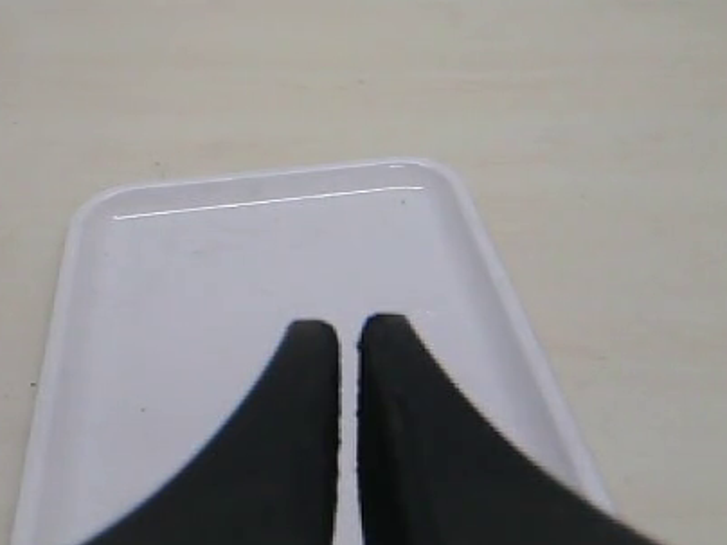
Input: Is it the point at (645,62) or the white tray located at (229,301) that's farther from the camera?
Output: point at (645,62)
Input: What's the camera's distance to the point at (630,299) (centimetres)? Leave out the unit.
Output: 39.3
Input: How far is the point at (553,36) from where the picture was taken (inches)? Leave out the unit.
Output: 22.6
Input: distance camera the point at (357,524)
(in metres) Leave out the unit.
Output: 0.311
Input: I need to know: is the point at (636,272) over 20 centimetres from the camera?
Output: yes
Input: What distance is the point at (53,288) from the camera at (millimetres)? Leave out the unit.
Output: 393
